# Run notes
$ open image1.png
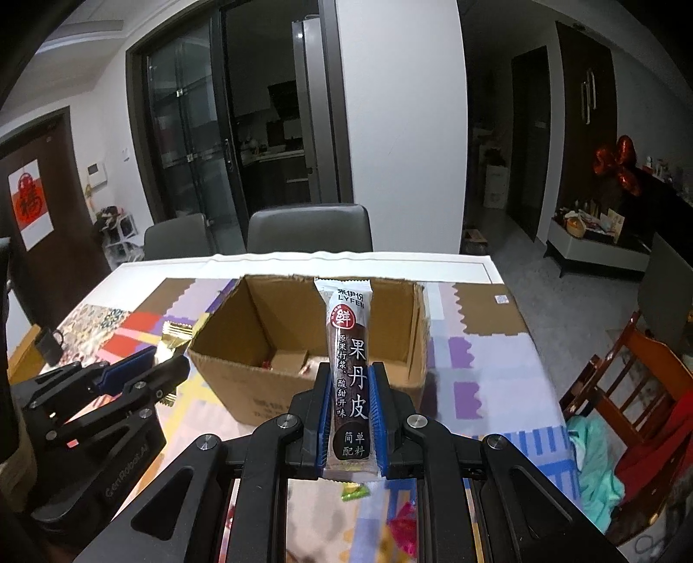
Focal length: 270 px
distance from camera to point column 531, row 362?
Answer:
35.4 cm
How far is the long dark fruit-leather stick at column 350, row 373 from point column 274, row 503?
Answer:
6.3 cm
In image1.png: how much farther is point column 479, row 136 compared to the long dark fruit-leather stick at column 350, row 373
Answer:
272.5 cm
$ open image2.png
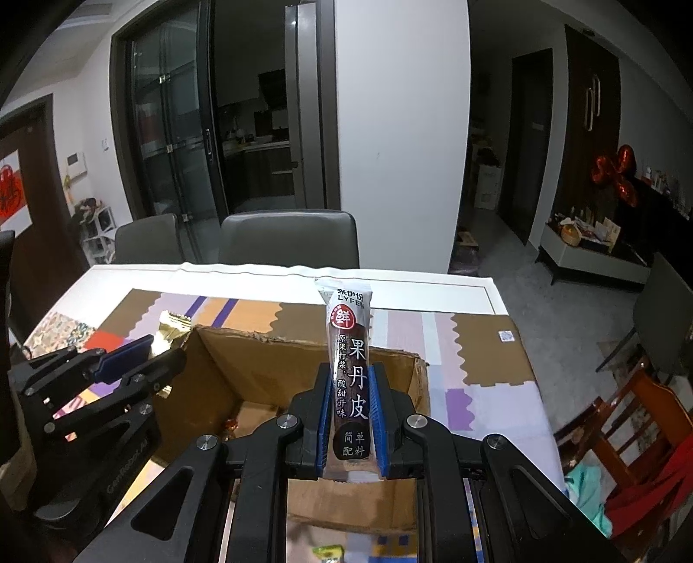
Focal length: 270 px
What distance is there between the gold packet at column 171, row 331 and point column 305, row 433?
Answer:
14.2 cm
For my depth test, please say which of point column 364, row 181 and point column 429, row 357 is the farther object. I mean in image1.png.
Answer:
Point column 364, row 181
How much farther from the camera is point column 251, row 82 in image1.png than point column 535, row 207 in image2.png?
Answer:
49.3 cm
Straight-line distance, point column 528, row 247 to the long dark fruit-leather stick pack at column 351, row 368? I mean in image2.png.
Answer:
282.7 cm
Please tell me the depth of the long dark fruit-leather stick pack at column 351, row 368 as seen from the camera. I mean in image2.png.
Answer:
10.6 cm
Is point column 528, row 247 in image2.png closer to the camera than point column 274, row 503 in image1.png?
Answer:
No
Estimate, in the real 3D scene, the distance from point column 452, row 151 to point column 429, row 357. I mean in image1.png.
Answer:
114.2 cm
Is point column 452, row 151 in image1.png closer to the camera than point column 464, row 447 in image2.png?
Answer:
No
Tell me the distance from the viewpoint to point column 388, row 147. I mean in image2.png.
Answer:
105.9 cm
